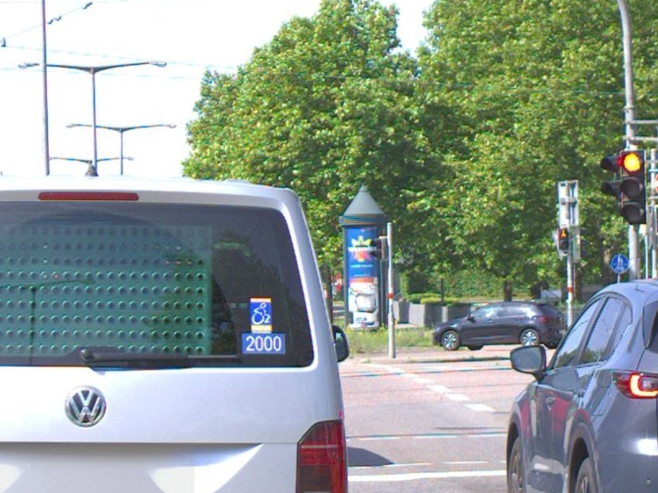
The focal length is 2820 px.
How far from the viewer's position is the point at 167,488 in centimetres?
920

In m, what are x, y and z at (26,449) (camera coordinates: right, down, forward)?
(-1.02, 0.68, 9.49)

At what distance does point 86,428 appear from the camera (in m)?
9.10

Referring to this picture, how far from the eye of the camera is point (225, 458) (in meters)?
9.27

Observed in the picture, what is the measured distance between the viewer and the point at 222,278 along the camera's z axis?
932 centimetres

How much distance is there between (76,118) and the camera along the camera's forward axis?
6461 centimetres

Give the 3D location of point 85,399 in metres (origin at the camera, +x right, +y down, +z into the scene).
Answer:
(-0.82, 0.51, 9.49)

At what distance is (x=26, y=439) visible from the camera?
9168 millimetres

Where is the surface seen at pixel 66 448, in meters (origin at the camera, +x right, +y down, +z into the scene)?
(-0.88, 0.68, 9.45)

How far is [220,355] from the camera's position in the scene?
9.23 metres

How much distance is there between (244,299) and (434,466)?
1708cm

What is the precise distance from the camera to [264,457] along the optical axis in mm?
9195

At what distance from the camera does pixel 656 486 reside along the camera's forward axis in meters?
13.7
